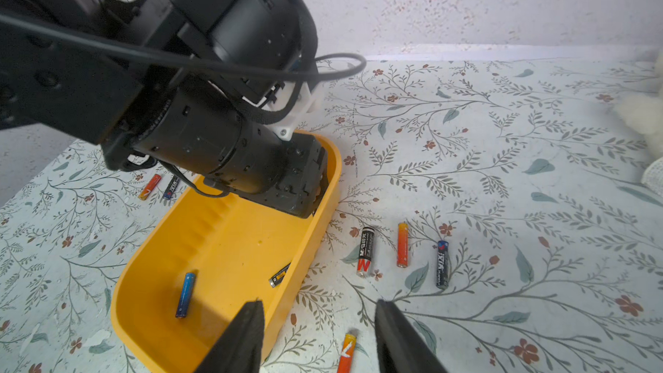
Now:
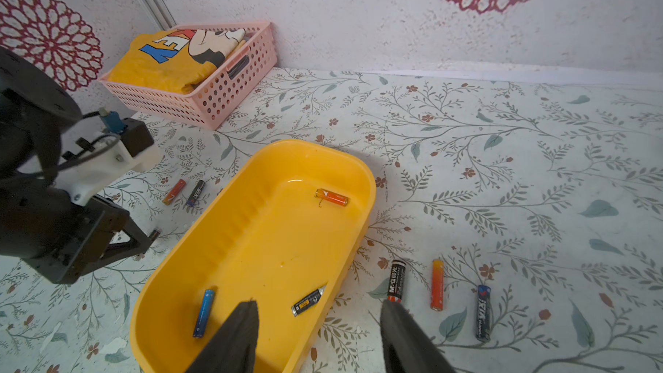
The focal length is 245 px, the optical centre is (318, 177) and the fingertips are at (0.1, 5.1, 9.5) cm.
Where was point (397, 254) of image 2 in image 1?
[367, 222]
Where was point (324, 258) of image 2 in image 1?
[300, 233]
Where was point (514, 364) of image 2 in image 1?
[468, 304]
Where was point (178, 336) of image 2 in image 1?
[162, 318]
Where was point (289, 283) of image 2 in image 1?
[267, 259]
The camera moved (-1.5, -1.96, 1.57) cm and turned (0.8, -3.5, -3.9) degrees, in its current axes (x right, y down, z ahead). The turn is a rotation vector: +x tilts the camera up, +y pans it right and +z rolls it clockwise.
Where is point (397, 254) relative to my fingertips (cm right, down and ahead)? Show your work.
Same point in image 1: (367, 222)
Lens distortion: small, but non-square pixels can throw off triangulation
Depth ≈ 26.6 cm
Right of the camera ≈ 8.6 cm
Down from the camera ≈ 7.7 cm
Offset = (right, down, depth) - fingertips = (8.6, 7.7, 26.6) - (0.1, 5.1, 9.5) = (8.5, 2.6, 17.1) cm
Would closing now pinch that exact spot? no
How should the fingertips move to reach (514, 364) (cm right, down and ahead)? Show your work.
Same point in image 1: (468, 304)
Lens distortion: small, but non-square pixels can throw off triangulation
Depth ≈ 19.5 cm
Right of the camera ≈ 15.7 cm
Down from the camera ≈ 13.9 cm
Offset = (right, down, depth) - fingertips = (15.7, 13.9, 19.5) - (0.1, 5.1, 9.5) = (15.6, 8.8, 10.0) cm
Would closing now pinch that exact spot? no
